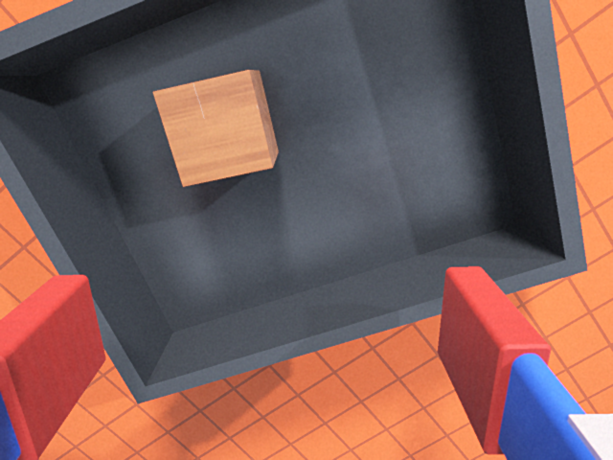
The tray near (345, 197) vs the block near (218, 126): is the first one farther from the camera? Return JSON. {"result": true}
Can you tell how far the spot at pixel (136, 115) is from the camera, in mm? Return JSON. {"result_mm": 131}
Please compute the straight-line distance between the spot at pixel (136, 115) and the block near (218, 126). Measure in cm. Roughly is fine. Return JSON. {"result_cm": 4}
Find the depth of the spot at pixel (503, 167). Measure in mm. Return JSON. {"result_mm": 136}
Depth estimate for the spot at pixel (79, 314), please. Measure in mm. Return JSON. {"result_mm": 96}
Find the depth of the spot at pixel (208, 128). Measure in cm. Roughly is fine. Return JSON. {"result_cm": 11}
